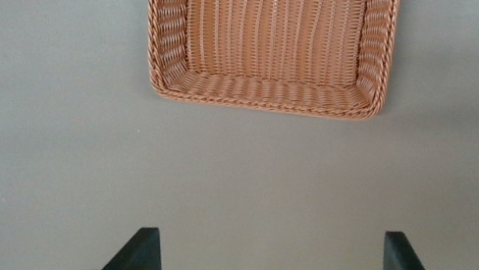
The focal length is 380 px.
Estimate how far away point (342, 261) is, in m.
0.680
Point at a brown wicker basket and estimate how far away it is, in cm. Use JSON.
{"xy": [270, 20], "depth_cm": 58.3}
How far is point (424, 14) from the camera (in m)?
0.575
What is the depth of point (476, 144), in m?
0.620
